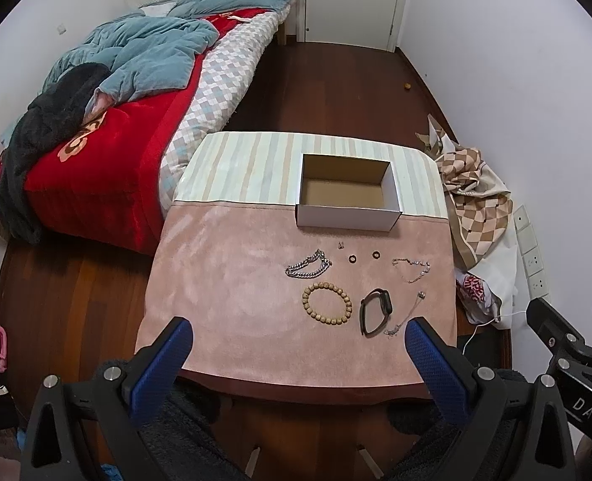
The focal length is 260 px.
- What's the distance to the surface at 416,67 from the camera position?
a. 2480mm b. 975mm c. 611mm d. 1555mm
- d
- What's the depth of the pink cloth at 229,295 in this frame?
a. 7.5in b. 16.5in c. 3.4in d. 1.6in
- b
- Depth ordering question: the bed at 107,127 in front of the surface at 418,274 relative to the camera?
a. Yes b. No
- b
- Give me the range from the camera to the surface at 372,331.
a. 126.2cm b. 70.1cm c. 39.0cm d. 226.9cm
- c
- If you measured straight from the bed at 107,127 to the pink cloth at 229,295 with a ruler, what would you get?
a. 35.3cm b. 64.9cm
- b
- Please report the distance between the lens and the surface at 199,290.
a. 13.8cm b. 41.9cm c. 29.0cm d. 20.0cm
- b
